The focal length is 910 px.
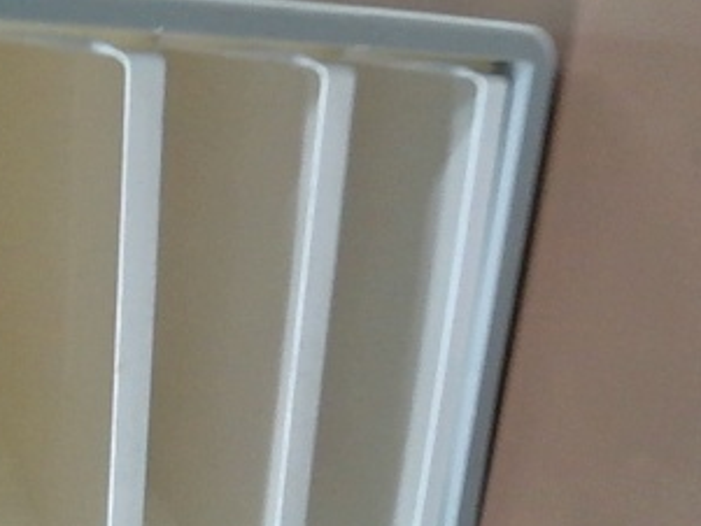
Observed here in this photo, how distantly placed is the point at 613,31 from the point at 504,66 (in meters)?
0.040

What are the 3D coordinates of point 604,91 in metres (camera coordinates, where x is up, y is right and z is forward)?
(0.061, 0.090, 0.324)

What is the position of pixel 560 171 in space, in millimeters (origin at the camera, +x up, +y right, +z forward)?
(35, 78, 344)

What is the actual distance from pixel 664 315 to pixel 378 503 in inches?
6.63

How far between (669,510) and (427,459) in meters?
0.105

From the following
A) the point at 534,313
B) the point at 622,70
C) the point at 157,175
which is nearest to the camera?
the point at 157,175

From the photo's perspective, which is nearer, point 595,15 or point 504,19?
point 595,15

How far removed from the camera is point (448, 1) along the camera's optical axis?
0.401 m

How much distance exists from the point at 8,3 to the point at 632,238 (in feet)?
0.695

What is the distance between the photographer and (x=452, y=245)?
35.8 cm

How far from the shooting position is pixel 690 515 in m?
0.294

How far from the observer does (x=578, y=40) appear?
33.4 centimetres

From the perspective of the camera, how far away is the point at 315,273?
12.54 inches

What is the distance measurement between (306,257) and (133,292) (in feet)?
0.210

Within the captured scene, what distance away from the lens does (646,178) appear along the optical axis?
12.14 inches

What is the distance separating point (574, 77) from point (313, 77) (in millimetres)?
100

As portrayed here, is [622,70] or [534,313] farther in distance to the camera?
[534,313]

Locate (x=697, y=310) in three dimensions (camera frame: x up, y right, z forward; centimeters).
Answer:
(-1.5, 11.0, 29.1)

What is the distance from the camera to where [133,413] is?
0.294 metres

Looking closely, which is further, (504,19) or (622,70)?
(504,19)

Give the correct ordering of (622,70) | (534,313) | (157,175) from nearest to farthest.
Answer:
1. (157,175)
2. (622,70)
3. (534,313)

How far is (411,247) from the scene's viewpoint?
0.383 meters

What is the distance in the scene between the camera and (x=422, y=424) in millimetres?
379
